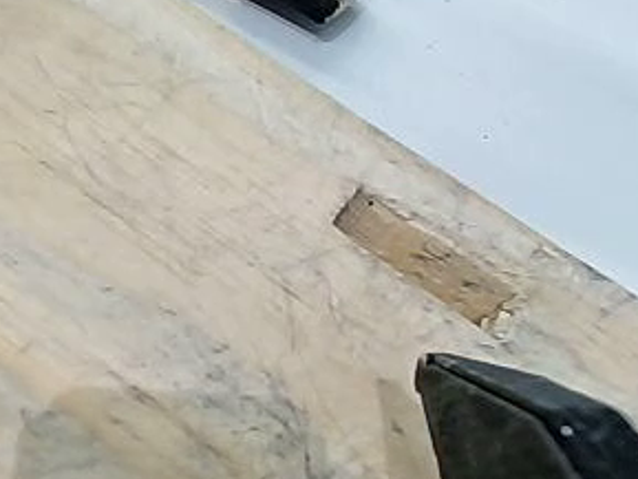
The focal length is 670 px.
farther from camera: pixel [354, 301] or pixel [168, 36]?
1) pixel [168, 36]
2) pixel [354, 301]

1

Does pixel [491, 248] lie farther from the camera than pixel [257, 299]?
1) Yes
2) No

1

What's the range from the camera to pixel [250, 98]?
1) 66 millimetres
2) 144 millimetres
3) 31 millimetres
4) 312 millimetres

2

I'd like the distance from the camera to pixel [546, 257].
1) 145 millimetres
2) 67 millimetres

1

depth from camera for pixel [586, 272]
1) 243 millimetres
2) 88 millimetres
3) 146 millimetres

3

